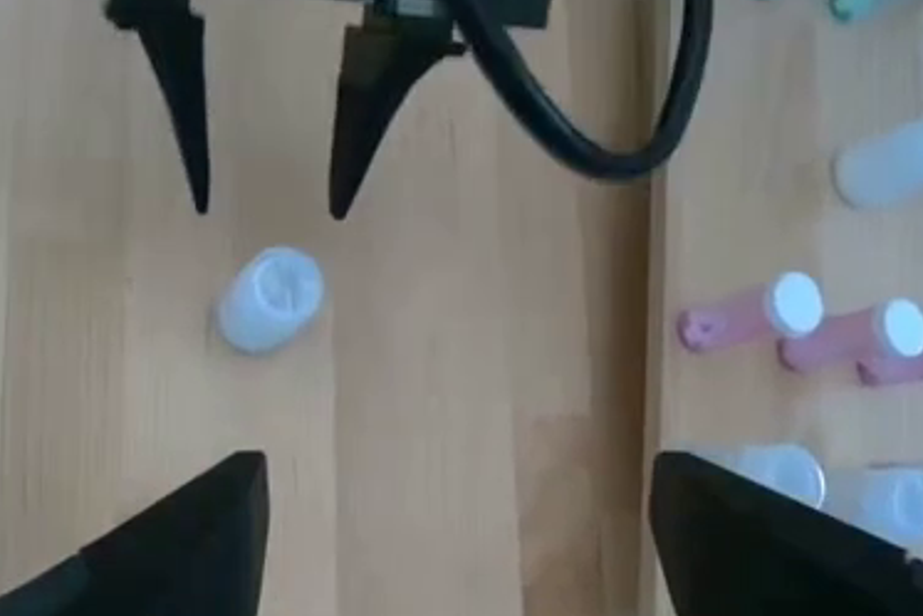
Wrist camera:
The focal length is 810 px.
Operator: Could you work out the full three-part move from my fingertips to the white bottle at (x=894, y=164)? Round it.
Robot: I'd say 10in to the right, 0in up and 13in forward.
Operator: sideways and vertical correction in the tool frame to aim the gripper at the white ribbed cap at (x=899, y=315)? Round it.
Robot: To center the white ribbed cap at (x=899, y=315) on the tool axis, the gripper moves 9in to the right and 2in down.
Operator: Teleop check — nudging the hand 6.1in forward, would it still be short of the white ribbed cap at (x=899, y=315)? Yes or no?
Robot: yes
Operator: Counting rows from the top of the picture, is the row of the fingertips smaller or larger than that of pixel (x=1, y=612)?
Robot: The row number is smaller for the fingertips.
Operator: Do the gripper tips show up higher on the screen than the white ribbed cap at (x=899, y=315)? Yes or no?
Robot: No.
